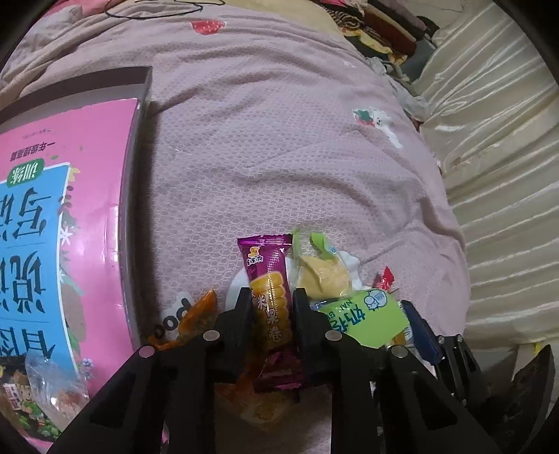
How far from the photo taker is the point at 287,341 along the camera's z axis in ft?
0.326

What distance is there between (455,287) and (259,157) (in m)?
0.345

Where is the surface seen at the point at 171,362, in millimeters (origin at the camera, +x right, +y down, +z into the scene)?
(-38, 45, 63)

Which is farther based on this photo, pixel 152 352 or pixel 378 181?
pixel 378 181

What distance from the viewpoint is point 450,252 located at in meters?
0.264

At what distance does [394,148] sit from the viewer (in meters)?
0.229

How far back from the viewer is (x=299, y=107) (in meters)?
0.192

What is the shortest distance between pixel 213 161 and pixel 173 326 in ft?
0.360

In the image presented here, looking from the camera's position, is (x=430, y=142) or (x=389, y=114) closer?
(x=389, y=114)

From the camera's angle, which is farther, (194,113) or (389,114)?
(389,114)

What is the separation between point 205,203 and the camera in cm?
13.0

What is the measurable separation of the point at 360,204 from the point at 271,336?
12.7 centimetres

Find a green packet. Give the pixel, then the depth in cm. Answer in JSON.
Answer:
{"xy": [360, 314], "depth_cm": 12.0}

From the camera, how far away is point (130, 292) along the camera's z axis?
0.082 meters

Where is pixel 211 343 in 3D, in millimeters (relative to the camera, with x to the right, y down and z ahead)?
(-23, 39, 71)

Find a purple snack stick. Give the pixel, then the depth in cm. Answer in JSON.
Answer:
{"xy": [269, 279], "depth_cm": 11.0}

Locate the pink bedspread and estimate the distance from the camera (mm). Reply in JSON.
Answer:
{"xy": [279, 157], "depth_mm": 156}

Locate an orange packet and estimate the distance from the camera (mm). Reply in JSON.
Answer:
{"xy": [196, 314], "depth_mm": 101}

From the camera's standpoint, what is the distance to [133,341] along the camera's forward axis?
2.97 inches

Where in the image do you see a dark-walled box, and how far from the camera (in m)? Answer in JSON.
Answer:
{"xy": [131, 139], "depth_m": 0.096}

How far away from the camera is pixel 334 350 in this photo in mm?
70

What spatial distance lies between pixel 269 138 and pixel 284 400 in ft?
0.619
